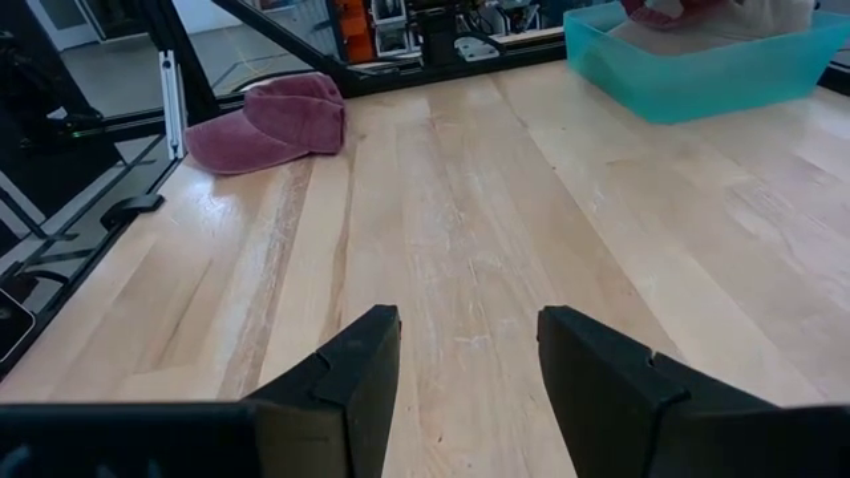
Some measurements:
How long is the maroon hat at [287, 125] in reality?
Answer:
18.6 cm.
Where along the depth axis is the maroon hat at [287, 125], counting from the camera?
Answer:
49.0 cm.
